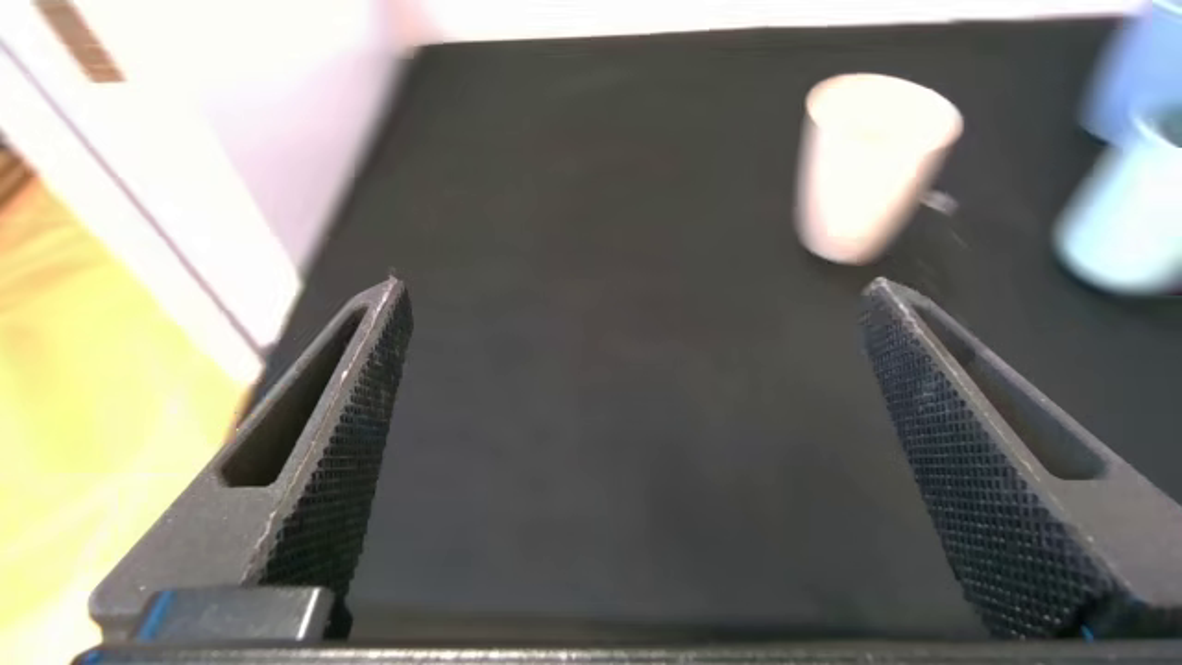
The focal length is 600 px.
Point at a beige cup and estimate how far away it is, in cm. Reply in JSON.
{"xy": [868, 165], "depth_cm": 35.1}
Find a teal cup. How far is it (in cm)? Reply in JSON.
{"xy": [1129, 211], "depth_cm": 33.0}
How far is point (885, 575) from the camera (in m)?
0.284
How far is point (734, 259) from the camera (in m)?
0.436
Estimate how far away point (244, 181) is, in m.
0.411
